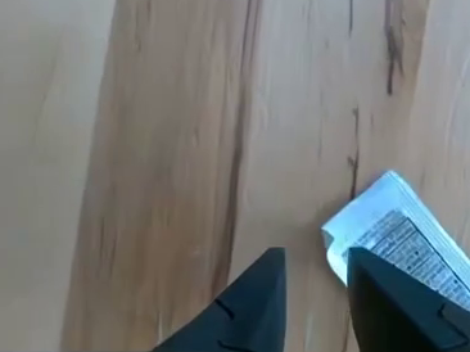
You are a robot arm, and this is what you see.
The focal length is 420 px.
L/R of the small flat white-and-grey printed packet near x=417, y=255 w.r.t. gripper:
Right
